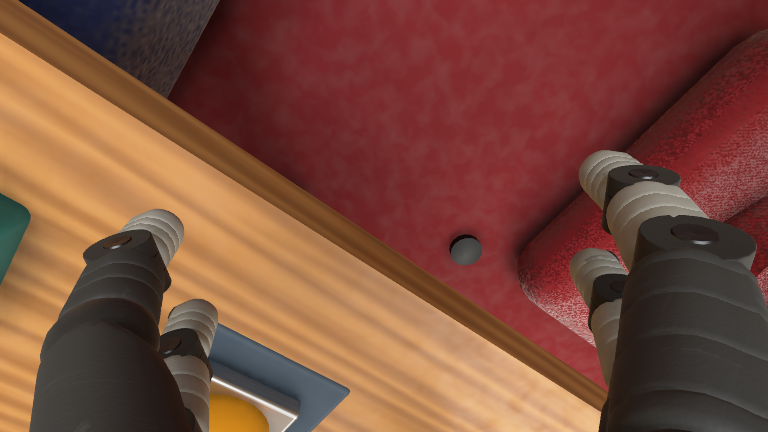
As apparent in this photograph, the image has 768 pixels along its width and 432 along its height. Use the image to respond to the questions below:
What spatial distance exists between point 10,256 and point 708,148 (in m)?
1.10

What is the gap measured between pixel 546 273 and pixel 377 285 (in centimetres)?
79.9

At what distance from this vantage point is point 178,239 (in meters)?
0.12

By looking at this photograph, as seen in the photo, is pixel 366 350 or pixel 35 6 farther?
pixel 35 6

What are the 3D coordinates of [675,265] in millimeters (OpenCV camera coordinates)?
(49, 8, 64)

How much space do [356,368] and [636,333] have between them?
0.925 feet

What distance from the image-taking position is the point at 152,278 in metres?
0.09

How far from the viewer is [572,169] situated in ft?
3.33

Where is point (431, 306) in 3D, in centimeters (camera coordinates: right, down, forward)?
(3.6, 6.8, 28.7)

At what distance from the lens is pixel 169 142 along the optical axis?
22.7cm

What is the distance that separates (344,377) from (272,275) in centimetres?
11.1

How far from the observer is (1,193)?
0.23m

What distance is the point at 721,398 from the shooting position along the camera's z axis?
43mm

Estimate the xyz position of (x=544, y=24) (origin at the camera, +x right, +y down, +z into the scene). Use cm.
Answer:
(36.1, -43.1, 86.4)

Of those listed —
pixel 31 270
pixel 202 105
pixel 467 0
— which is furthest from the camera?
pixel 202 105

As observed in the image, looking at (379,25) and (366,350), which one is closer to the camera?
(366,350)

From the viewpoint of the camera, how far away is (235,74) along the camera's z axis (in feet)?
2.88

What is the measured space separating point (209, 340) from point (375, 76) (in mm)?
848

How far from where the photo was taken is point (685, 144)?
2.727ft

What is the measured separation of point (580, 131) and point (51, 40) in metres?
1.03

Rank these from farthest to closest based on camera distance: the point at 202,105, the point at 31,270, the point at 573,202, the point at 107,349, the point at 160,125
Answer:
the point at 573,202
the point at 202,105
the point at 31,270
the point at 160,125
the point at 107,349

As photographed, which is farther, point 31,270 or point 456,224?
point 456,224

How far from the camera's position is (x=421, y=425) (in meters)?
0.34
